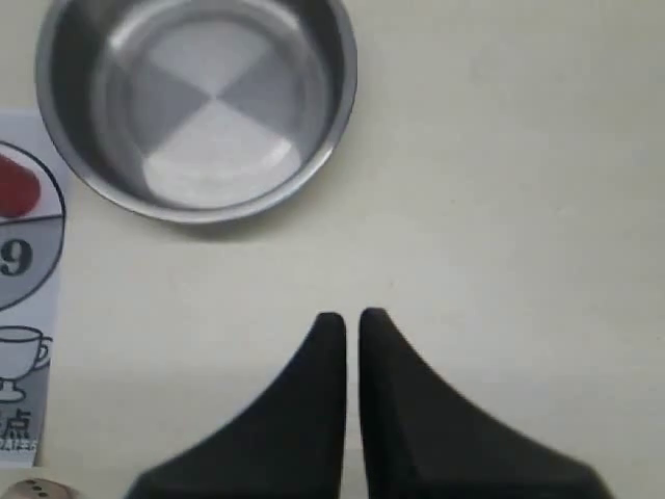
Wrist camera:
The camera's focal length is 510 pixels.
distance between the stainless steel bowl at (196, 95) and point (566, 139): 9.7 in
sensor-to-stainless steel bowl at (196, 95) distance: 13.3 in
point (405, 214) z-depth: 13.0 in
